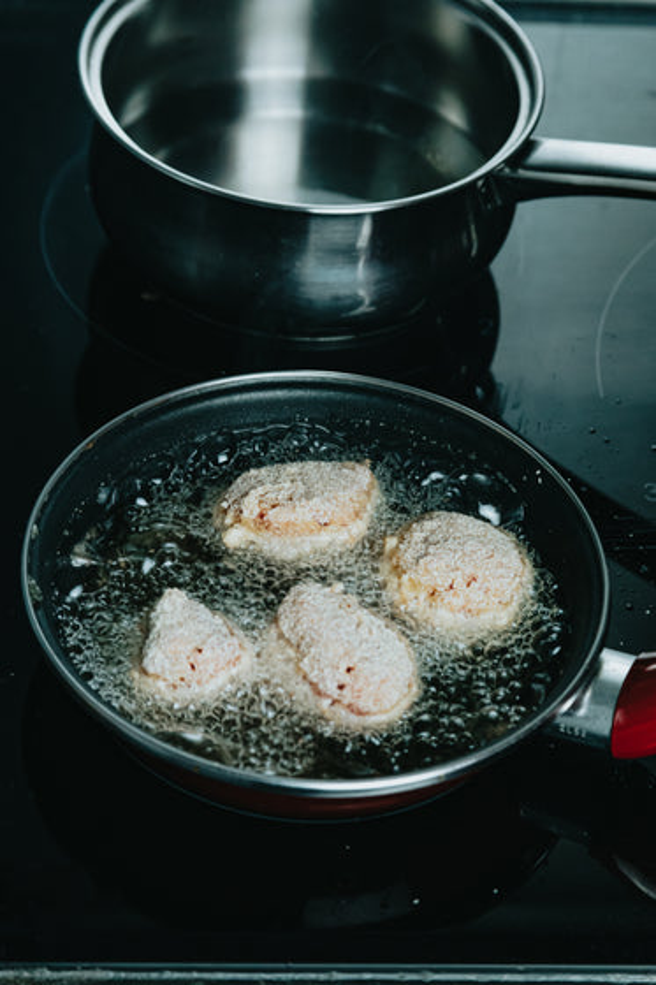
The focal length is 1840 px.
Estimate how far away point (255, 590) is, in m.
0.804
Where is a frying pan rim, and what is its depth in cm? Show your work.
Pixel: (306, 781)
Opposite edges: (21, 560), (597, 649)
Apparent size = √((597 - 21)² + (649 - 560)²) = 583 px
Real size ≈ 22.5 cm
Distance from the camera = focal length · real size / apparent size = 1840 · 22.5 / 583 = 71.0 cm
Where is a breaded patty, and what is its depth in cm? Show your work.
Pixel: (298, 507)
Opposite edges: (215, 519), (377, 496)
Apparent size = √((377 - 215)² + (519 - 496)²) = 164 px
Real size ≈ 7.3 cm
Distance from the camera = focal length · real size / apparent size = 1840 · 7.3 / 164 = 81.9 cm
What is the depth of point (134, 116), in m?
1.064
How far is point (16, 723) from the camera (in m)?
0.803
